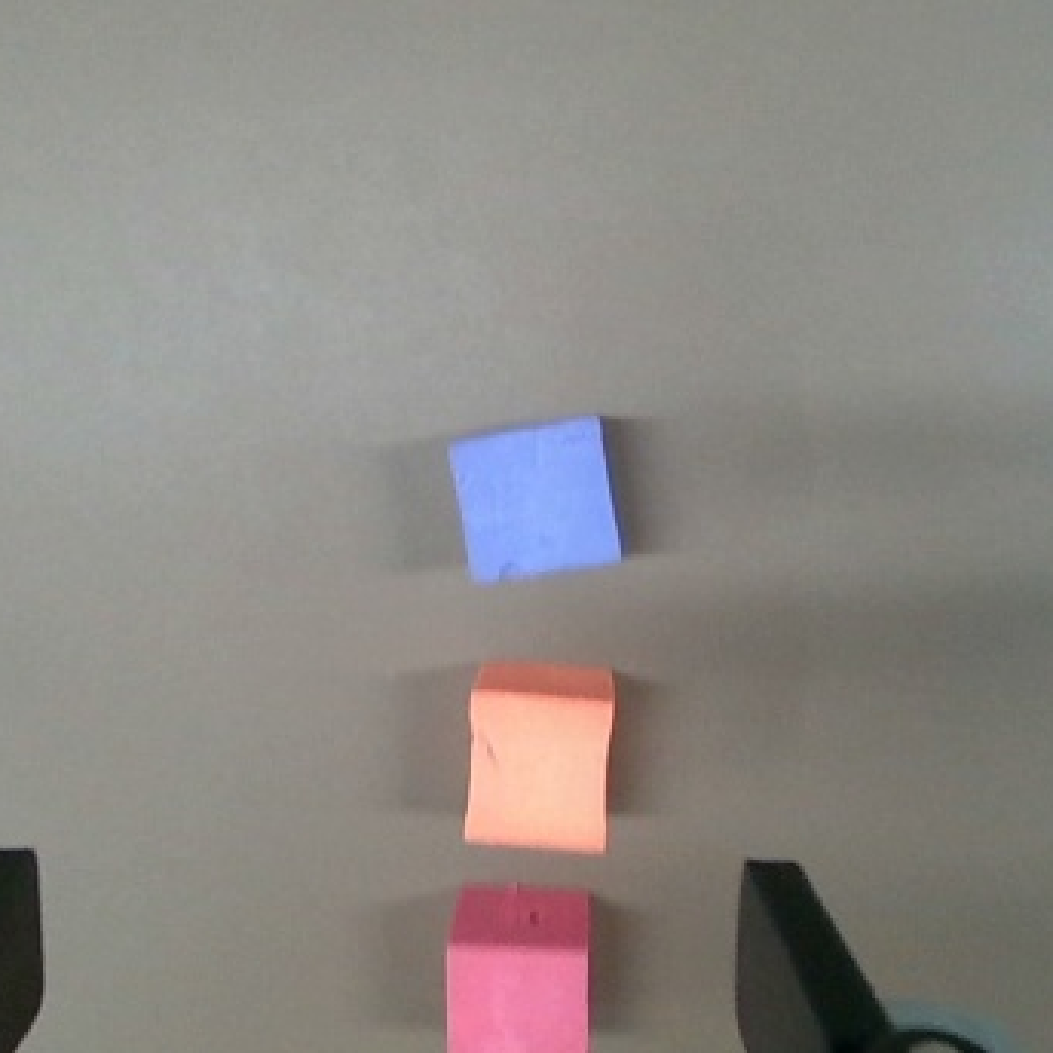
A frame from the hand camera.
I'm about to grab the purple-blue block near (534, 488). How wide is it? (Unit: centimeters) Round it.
I'd say 6 centimeters.
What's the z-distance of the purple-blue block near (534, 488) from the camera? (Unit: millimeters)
The depth is 477 millimeters.
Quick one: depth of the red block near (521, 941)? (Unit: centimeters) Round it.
Somewhere near 50 centimeters.
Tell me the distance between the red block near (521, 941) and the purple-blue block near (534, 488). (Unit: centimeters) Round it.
About 20 centimeters.
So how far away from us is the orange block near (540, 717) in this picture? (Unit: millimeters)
Depth: 490 millimeters.
